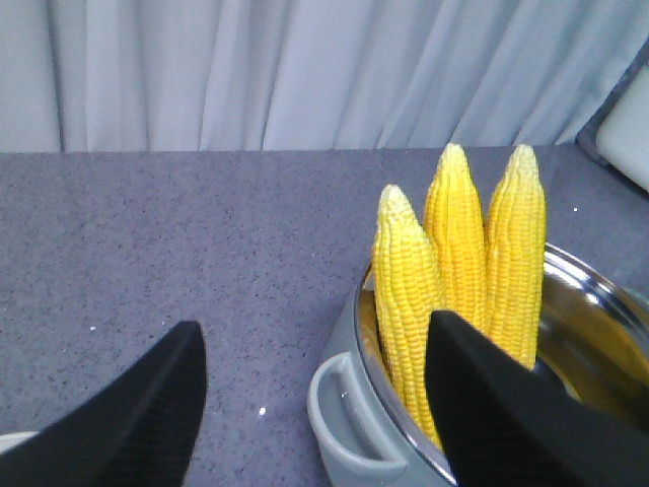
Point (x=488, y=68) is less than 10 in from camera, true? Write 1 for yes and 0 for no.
0
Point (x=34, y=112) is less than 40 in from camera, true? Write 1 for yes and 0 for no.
1
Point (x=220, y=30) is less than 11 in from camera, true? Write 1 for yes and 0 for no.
0
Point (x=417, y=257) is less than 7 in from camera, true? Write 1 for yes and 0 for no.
0
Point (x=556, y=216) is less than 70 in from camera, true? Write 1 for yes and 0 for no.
1
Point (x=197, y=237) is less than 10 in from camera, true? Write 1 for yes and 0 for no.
0
